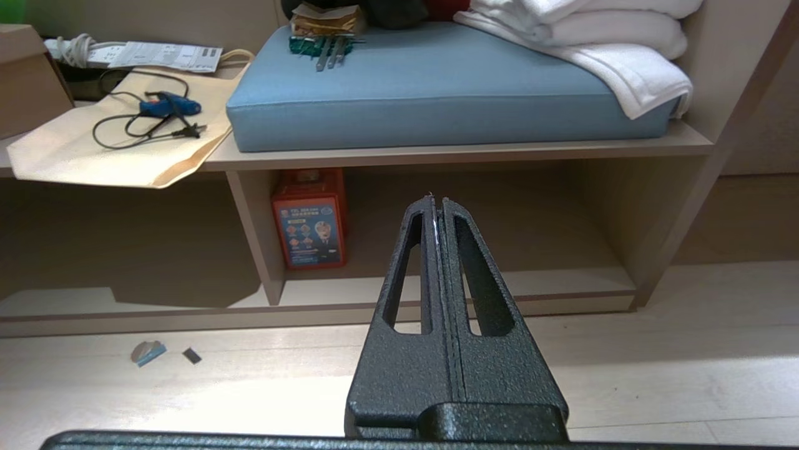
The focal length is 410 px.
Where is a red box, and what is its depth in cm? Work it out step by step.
Pixel: (309, 204)
Opposite edges: (276, 221), (344, 217)
Apparent size = √((344 − 276)² + (221 − 217)²) = 68 px
Actual size ≈ 13.8 cm
Distance from the camera = focal length × actual size ÷ apparent size = 410 × 13.8 ÷ 68 = 83.2 cm
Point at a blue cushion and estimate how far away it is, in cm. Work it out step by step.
Pixel: (437, 85)
Opposite edges: (235, 90), (598, 78)
Apparent size = √((598 − 235)² + (90 − 78)²) = 363 px
Actual size ≈ 55.8 cm
Distance from the camera = focal length × actual size ÷ apparent size = 410 × 55.8 ÷ 363 = 63.0 cm
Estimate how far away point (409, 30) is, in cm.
80.5
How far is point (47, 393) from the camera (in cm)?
76.8
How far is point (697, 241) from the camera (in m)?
1.07
